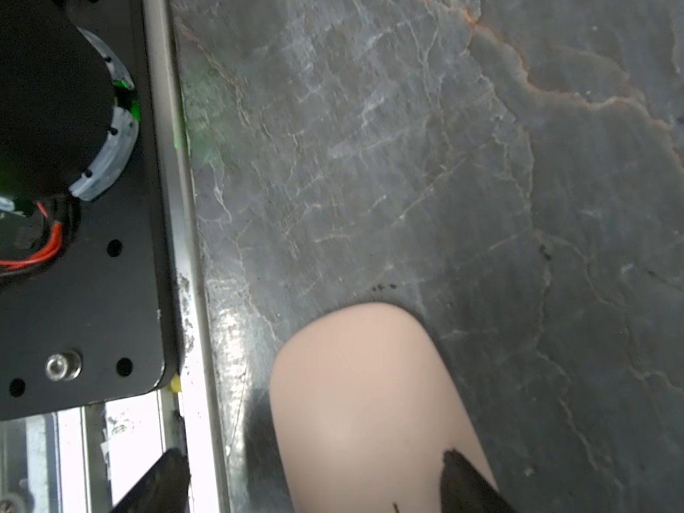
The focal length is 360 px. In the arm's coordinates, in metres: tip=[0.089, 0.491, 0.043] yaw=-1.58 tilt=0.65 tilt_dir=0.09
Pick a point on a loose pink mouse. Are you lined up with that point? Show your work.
Loose pink mouse: pixel (367, 384)
Going straight down, the gripper lands at: (321, 453)
Gap right in the image ≈ 0.013 m
Gap up in the image ≈ 0.018 m
Image right, in the arm's axes = (cos(yaw), sin(yaw)) = (cos(-1.58), sin(-1.58)) = (-0.009, -1.000)
Image up, in the arm's axes = (-sin(yaw), cos(yaw)) = (1.000, -0.009)
Move = gap right × image right + gap up × image up = 0.013 × (-0.009, -1.000) + 0.018 × (1.000, -0.009) = (0.018, -0.013) m
New position = tip + move = (0.089, 0.491) + (0.018, -0.013) = (0.107, 0.478) m
Distance to move = √(0.018² + (-0.013)²) = 0.022 m
Lined up (within 0.02 m)? 0.022 ≥ 0.02, so no
